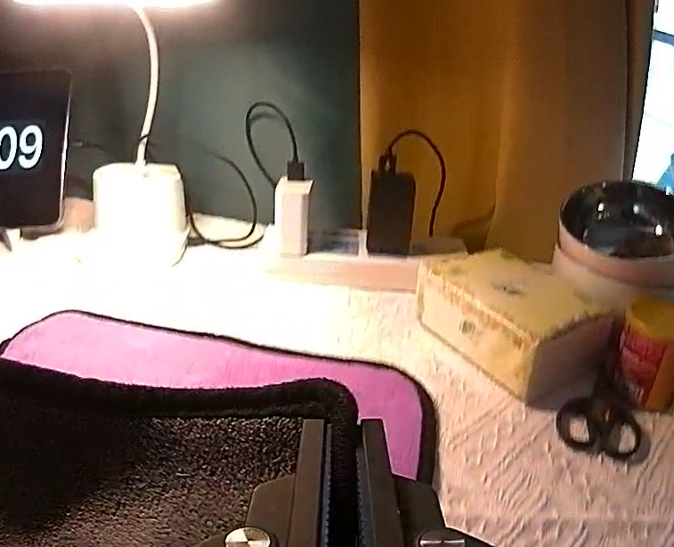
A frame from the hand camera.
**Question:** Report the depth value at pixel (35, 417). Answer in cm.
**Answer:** Its depth is about 12.3 centimeters.

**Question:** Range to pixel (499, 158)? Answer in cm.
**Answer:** It's 47.2 centimeters away.

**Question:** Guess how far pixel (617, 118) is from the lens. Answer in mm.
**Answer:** Its depth is about 436 millimeters.

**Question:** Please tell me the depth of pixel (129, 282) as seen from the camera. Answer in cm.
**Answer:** The camera is 45.4 centimeters from pixel (129, 282).

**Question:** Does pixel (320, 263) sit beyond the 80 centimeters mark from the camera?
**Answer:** No

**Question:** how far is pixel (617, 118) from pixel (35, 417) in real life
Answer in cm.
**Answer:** My estimate is 48.9 centimeters.

